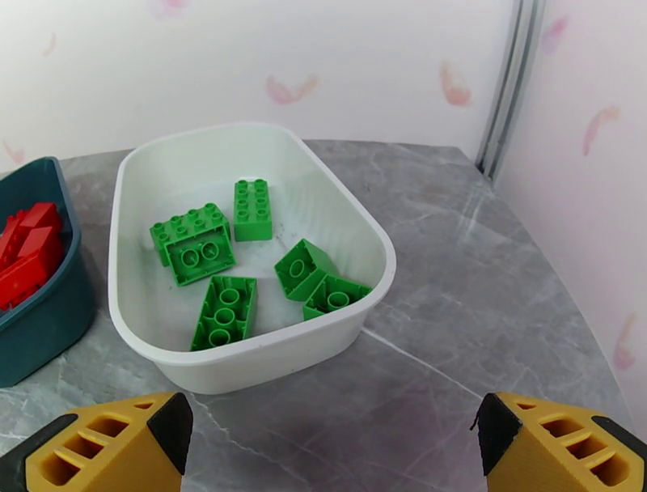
> So how far away from us is the spot at [507, 449] in this picture in cm? Leave out the unit.
7.2
> Determine the distance from the spot at [70, 157] to the spot at [507, 449]. Give it in cm. Leave out the unit.
58.4
> Where along the depth axis is the spot at [421, 368], counting from the camera in cm? Leave out the unit.
20.8
> What's the range from the camera to the spot at [137, 139] in cm? Leave out the unit.
40.0
> Estimate the distance from the camera to the spot at [429, 477]. Give it in cm. Leave out the unit.
15.2
> What's farther from the viewpoint: the spot at [70, 157] or the spot at [402, 450]?
spot at [70, 157]
> how far is the spot at [137, 139] from the spot at [402, 450] in real life
Give it in cm. Leave out the unit.
47.3
